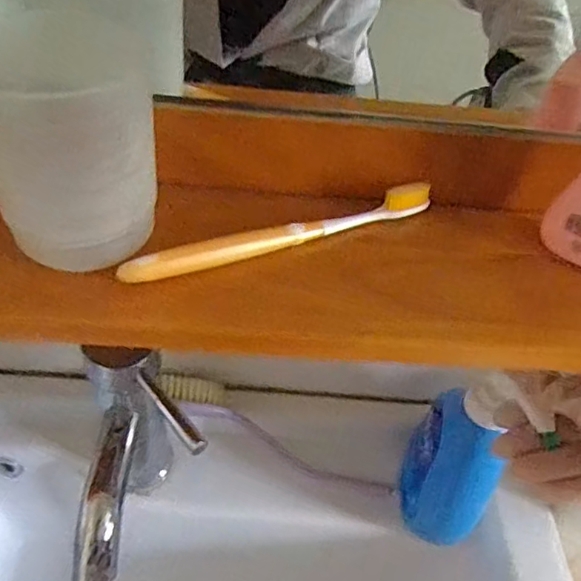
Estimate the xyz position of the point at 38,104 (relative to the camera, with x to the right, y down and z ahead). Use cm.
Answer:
(-10.0, -7.4, 23.4)

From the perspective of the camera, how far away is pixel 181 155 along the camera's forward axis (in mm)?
306

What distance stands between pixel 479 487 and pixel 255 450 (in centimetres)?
20.5

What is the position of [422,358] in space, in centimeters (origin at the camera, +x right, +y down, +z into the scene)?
(6.5, 3.3, 29.0)

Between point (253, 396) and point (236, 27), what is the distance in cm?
46.3

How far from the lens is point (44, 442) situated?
582 millimetres

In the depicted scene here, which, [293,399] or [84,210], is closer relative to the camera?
[84,210]

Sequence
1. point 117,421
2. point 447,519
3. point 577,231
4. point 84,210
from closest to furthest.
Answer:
point 84,210 → point 577,231 → point 117,421 → point 447,519

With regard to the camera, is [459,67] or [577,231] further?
[459,67]

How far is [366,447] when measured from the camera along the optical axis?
55.1 centimetres

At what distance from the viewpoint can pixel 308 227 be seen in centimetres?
32.9

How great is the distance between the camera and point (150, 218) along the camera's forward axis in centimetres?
30.9

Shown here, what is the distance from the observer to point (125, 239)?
0.947 ft

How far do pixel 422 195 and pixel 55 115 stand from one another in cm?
20.7

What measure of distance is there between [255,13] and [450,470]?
22.26 inches

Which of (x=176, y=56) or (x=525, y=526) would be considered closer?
(x=176, y=56)

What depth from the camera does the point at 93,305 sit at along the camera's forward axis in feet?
0.94

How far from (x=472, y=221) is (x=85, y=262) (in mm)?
221

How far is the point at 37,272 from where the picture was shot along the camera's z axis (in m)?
0.29

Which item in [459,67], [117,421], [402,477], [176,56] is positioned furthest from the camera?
[459,67]

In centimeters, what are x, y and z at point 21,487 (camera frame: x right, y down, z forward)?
(-25.8, 18.9, 56.4)

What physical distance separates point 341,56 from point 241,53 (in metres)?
0.14

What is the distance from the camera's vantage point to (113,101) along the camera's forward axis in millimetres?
249
